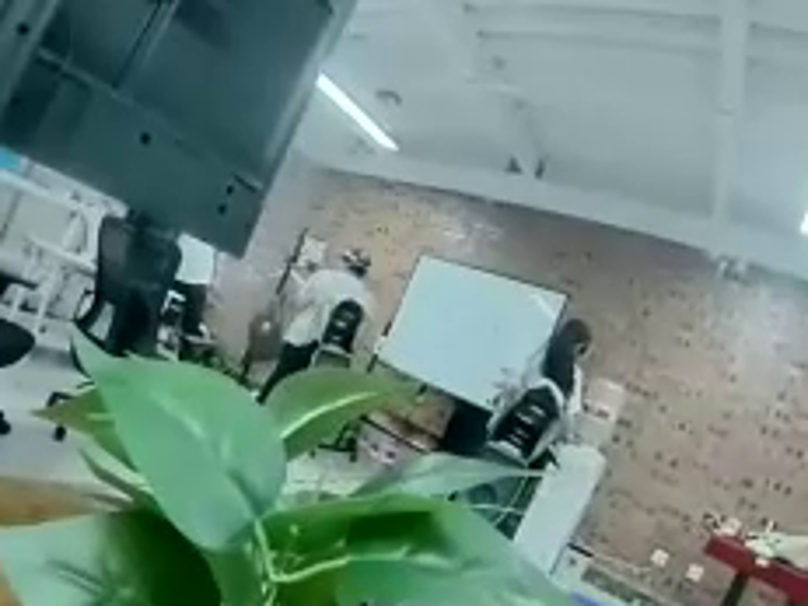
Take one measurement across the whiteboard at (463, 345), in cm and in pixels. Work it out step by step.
True size ≈ 90.2 cm
Opposite edges: (443, 391), (496, 273)
Size in pixels = √((496 − 443)² + (391 − 273)²) = 129 px
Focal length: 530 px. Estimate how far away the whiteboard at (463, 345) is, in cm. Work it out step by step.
Distance from the camera = focal length × true size / size in pixels = 530 × 90.2 / 129 = 370.6 cm
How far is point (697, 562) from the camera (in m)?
2.731
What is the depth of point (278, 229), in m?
4.459
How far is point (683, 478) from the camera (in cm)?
288.7
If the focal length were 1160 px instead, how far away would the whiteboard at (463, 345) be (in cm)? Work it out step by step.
Distance from the camera = focal length × true size / size in pixels = 1160 × 90.2 / 129 = 811.1 cm
